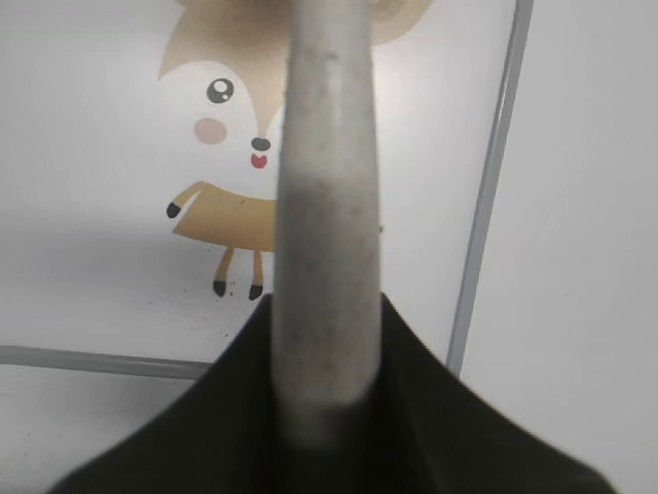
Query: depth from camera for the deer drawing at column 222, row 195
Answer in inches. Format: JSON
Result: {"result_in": 9}
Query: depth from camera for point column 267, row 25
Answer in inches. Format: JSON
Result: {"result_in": 8}
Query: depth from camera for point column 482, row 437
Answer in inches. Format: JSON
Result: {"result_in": 3}
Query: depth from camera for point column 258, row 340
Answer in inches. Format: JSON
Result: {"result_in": 4}
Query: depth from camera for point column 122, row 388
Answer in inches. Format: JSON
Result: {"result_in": 9}
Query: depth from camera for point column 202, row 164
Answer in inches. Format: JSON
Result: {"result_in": 8}
